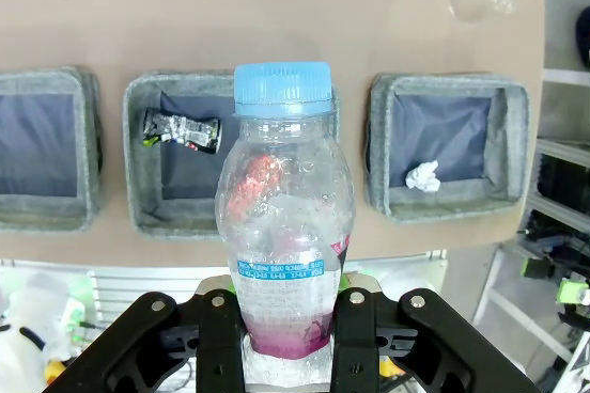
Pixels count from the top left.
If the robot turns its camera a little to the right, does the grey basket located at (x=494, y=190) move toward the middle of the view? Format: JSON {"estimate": "yes"}
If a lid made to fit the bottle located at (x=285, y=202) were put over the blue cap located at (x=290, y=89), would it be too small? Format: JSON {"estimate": "no"}
